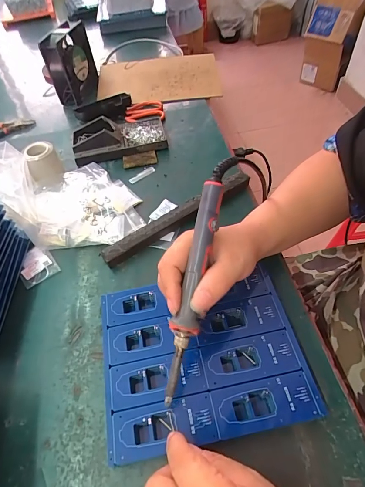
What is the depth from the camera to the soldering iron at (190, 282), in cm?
27.8
